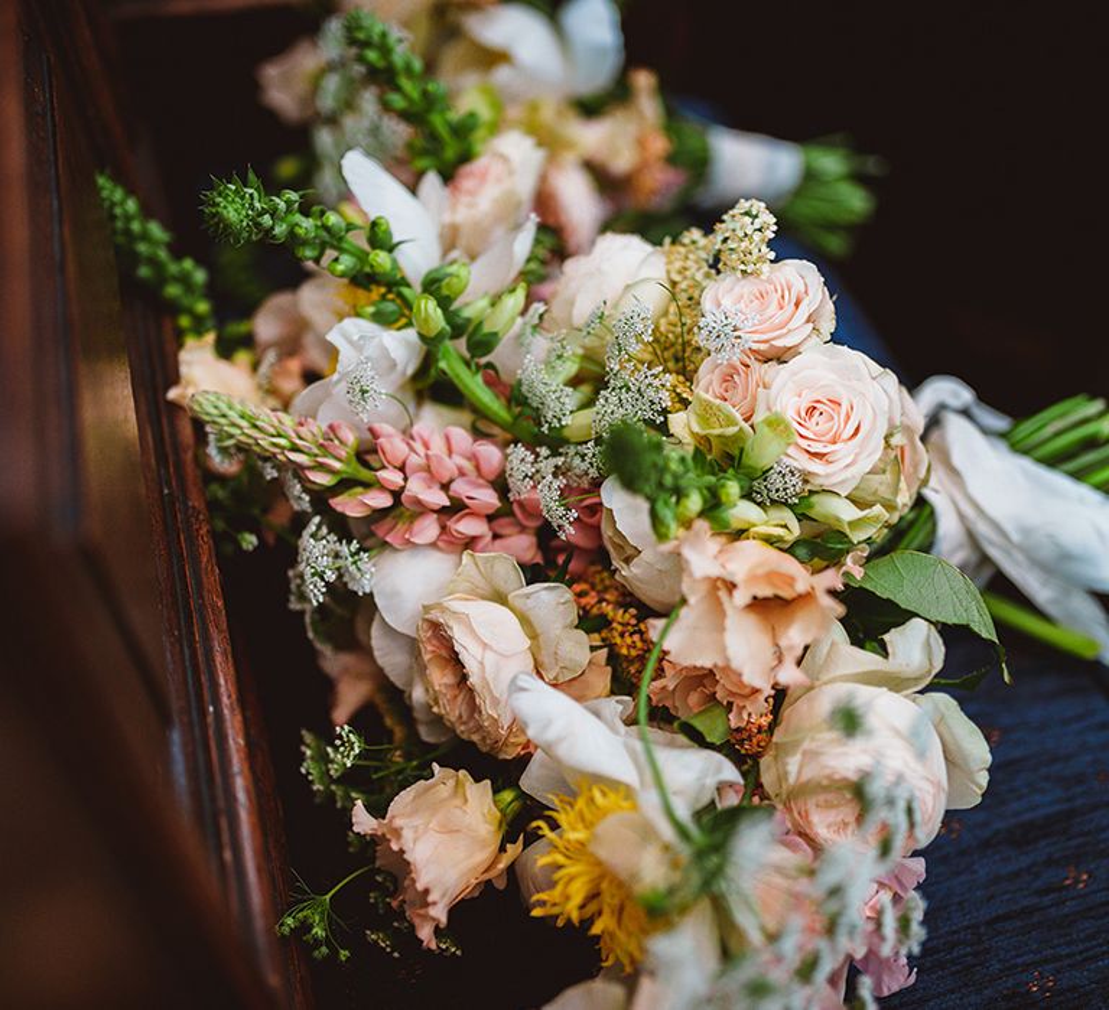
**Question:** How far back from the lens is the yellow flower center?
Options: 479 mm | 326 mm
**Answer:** 479 mm

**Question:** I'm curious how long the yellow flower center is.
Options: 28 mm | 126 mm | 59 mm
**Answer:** 59 mm

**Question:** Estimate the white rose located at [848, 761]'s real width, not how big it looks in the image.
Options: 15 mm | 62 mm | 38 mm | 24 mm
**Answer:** 62 mm

